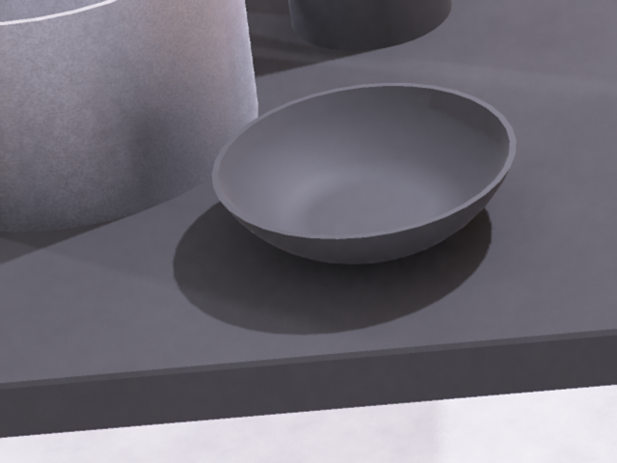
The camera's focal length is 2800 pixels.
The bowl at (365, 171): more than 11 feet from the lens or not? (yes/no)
no

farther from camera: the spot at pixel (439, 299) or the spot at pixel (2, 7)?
the spot at pixel (2, 7)

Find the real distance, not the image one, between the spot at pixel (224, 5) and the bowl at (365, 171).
0.4 feet

